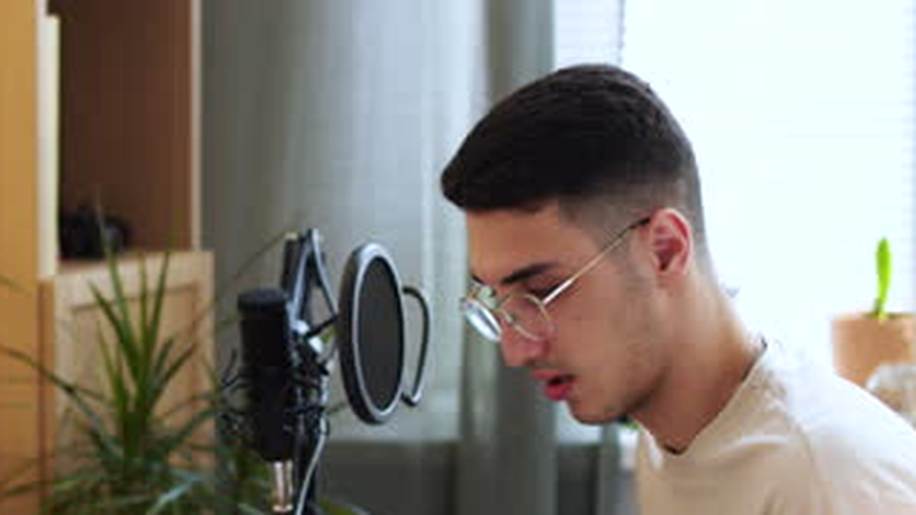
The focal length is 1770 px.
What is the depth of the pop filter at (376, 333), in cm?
179.1
